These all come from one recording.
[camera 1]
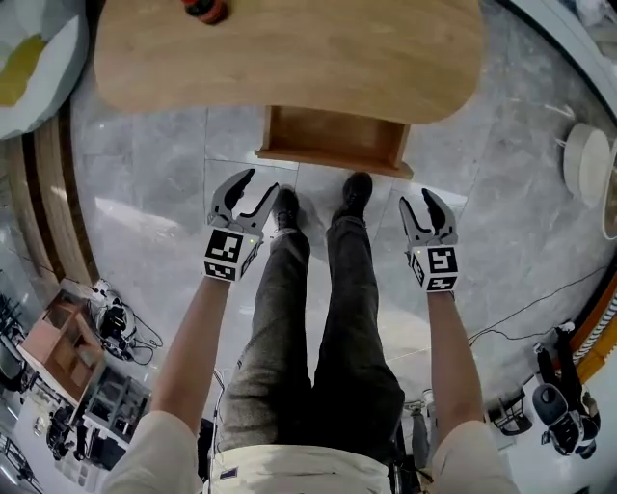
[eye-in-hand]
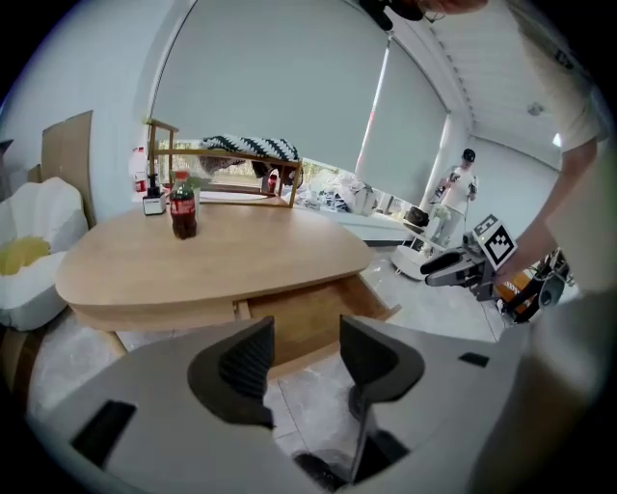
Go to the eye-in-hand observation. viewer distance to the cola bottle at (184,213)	27.8 cm
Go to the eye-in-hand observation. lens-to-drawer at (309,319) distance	34.4 cm
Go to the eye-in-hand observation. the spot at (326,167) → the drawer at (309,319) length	163.8 cm
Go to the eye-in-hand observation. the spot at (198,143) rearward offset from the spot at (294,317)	16.4 cm
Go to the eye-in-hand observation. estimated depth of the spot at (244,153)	51.2 cm
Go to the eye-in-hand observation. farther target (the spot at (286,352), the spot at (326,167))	The spot at (326,167)
